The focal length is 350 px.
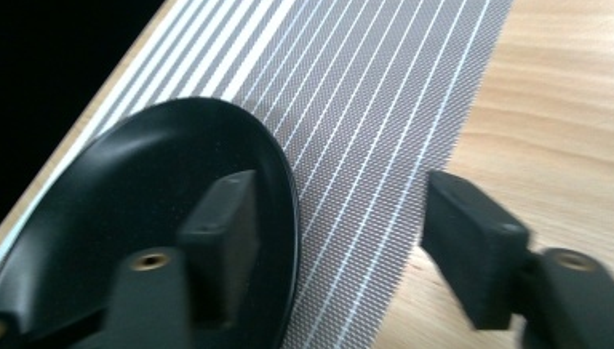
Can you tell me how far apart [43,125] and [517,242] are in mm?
433

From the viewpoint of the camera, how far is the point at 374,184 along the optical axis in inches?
6.78

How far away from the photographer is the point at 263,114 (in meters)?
0.227

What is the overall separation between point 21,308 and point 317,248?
194 mm

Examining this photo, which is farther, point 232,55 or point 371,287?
point 232,55

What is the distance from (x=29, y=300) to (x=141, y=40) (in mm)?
246

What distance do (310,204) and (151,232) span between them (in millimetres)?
106

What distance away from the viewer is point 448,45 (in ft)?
0.626

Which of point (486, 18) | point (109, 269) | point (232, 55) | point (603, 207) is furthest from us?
point (232, 55)

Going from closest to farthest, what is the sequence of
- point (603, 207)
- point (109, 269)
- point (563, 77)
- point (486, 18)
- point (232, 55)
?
point (603, 207) → point (563, 77) → point (486, 18) → point (109, 269) → point (232, 55)

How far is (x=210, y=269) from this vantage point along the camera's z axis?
73 millimetres

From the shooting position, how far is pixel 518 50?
0.172 metres

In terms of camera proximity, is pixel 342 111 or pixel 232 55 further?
pixel 232 55

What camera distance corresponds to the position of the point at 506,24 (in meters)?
0.181

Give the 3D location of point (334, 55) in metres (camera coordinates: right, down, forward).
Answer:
(0.018, -0.077, 0.224)

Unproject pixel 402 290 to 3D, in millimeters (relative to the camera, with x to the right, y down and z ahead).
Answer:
(40, 49, 146)

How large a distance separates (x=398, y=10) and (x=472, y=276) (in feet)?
0.628

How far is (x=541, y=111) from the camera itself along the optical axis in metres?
0.154

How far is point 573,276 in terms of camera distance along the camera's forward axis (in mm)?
61

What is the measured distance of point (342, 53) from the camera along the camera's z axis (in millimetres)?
222

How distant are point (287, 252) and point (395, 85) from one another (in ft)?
0.362

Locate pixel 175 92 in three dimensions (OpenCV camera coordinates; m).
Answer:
(-0.106, -0.066, 0.281)

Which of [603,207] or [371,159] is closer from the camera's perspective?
[603,207]
